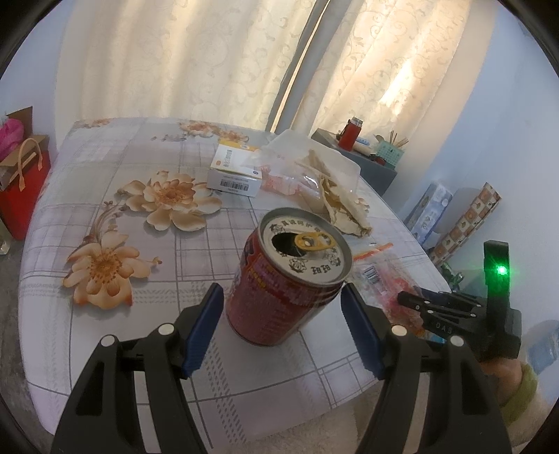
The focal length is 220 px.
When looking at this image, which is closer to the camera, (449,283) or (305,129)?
(305,129)

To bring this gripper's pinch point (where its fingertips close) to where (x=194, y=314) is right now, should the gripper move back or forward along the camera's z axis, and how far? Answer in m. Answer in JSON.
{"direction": "back", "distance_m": 0.048}

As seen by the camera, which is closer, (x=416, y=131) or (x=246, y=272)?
(x=246, y=272)

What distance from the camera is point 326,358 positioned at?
0.162 metres

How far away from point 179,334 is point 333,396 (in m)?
0.144

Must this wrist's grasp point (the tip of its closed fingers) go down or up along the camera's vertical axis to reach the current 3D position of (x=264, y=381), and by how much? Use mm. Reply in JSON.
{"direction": "down", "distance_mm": 75}

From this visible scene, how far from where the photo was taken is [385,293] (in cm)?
24.5

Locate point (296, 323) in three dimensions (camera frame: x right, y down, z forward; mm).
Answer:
(11, 56, 128)

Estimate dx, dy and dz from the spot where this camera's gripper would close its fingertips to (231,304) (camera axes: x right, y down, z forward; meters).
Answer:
(-0.034, 0.016, 0.017)

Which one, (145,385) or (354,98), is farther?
(354,98)

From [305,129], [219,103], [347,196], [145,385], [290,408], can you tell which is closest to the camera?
[145,385]

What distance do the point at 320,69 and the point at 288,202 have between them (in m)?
0.931

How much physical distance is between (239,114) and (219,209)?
37.13 inches

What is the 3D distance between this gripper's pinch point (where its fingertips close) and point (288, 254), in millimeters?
31

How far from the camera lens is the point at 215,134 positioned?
41.9cm

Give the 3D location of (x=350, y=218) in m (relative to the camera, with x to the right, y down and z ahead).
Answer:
(0.096, -0.022, 0.281)

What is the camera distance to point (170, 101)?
79.1 cm

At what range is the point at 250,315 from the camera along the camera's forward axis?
0.426 feet

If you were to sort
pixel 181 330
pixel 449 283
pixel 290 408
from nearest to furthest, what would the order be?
pixel 181 330, pixel 290 408, pixel 449 283

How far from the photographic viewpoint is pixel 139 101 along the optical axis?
72.4 cm

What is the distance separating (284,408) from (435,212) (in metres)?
1.584

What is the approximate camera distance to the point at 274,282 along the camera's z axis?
0.107 metres

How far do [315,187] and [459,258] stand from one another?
1743mm

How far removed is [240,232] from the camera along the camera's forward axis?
239mm

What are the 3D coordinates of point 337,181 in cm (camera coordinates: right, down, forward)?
(8.1, -7.5, 28.7)

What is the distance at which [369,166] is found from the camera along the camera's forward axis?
3.663 ft

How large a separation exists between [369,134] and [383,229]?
117.8 centimetres
